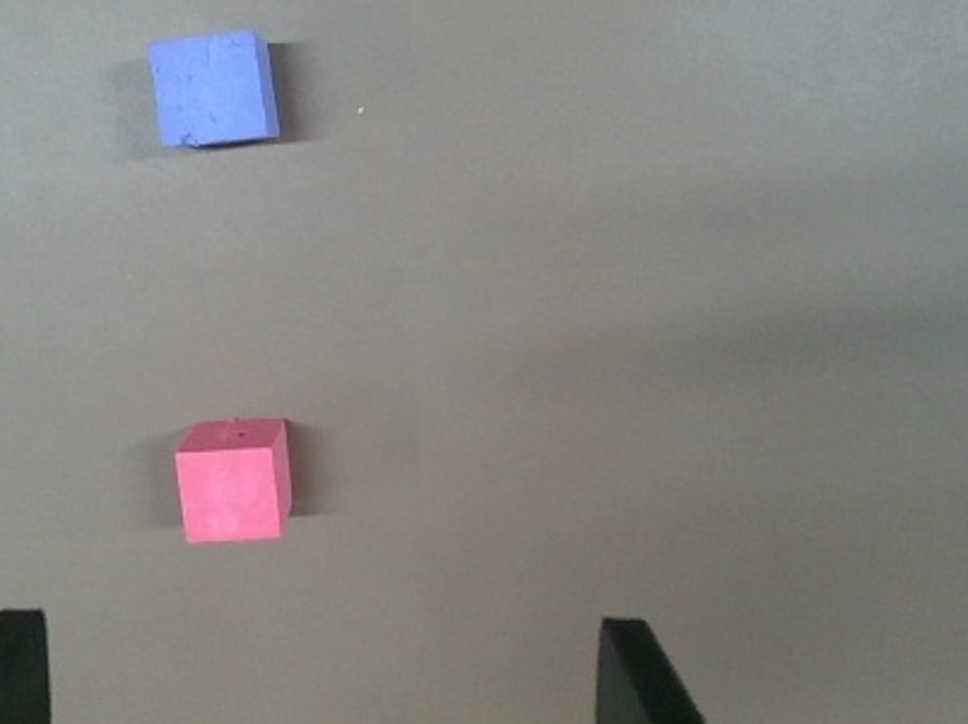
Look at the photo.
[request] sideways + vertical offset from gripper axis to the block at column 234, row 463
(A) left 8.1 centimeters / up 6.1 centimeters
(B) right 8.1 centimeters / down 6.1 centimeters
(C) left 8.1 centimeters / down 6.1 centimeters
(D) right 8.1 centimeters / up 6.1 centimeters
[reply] C
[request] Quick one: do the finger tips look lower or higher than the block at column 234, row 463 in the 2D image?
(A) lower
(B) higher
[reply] A
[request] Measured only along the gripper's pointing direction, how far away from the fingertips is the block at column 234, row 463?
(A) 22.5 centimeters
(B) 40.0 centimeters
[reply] B
